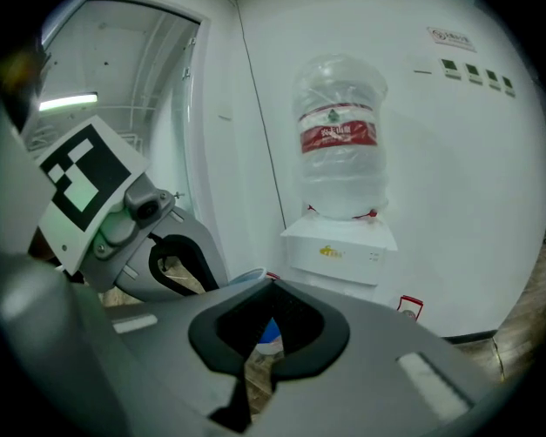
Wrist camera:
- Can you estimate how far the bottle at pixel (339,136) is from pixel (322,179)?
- About 4 in
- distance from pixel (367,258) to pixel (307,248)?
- About 6 in
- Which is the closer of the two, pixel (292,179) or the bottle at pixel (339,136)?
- The bottle at pixel (339,136)
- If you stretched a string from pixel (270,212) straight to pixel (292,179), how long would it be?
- About 9 in
